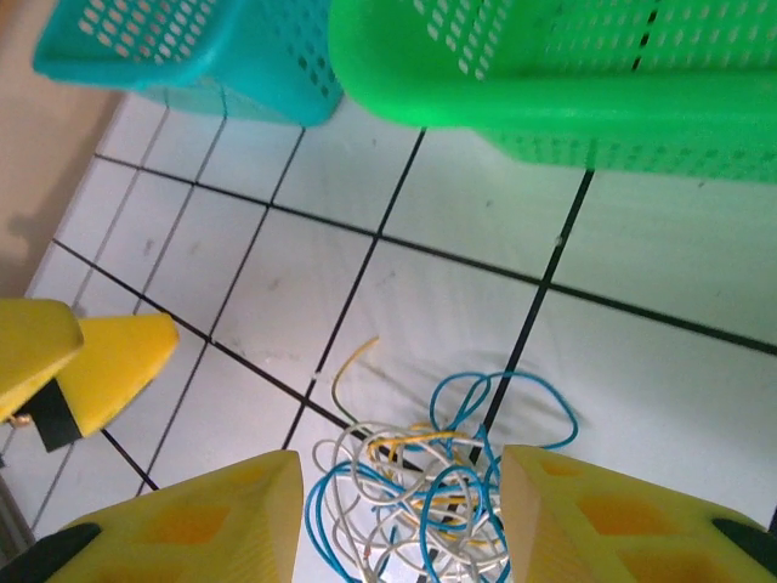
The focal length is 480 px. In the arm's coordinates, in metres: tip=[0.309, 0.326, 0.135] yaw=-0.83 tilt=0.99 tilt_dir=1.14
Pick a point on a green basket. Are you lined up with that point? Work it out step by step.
Green basket: pixel (651, 85)
Going straight down, the gripper lands at: (555, 487)
Offset right in the picture ≈ 0.060 m
Offset up in the picture ≈ 0.083 m
Picture right, in the arm's axes = (cos(yaw), sin(yaw)) = (cos(-0.83), sin(-0.83)) = (0.675, -0.738)
Picture up, in the arm's axes = (-sin(yaw), cos(yaw)) = (0.738, 0.675)
Move = offset right × picture right + offset up × picture up = 0.060 × (0.675, -0.738) + 0.083 × (0.738, 0.675) = (0.102, 0.012) m
New position = tip + move = (0.309, 0.326) + (0.102, 0.012) = (0.411, 0.338) m
Distance to move = √(0.102² + 0.012²) = 0.103 m
Lined up (within 0.02 m)? 0.103 ≥ 0.02, so no
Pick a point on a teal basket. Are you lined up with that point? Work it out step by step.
Teal basket: pixel (225, 57)
Going straight down, the gripper lands at: (555, 487)
Offset right in the picture ≈ -0.101 m
Offset up in the picture ≈ 0.194 m
Picture right, in the arm's axes = (cos(yaw), sin(yaw)) = (cos(-0.83), sin(-0.83)) = (0.675, -0.738)
Picture up, in the arm's axes = (-sin(yaw), cos(yaw)) = (0.738, 0.675)
Move = offset right × picture right + offset up × picture up = -0.101 × (0.675, -0.738) + 0.194 × (0.738, 0.675) = (0.075, 0.205) m
New position = tip + move = (0.309, 0.326) + (0.075, 0.205) = (0.384, 0.531) m
Distance to move = √(0.075² + 0.205²) = 0.218 m
Lined up (within 0.02 m)? 0.218 ≥ 0.02, so no
